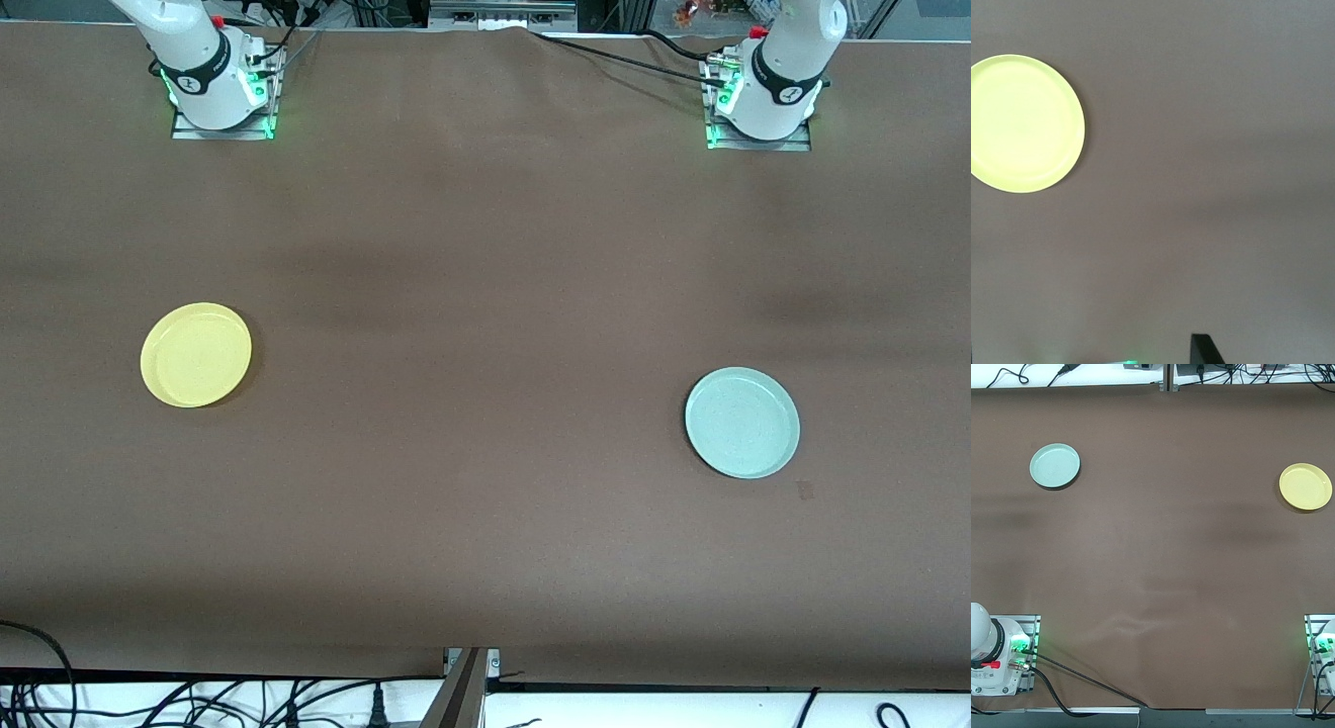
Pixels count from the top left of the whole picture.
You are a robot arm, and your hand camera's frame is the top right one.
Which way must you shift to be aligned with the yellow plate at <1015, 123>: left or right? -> left
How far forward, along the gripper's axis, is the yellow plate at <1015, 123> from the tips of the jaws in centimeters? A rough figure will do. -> 36
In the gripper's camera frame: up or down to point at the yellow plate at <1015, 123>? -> up
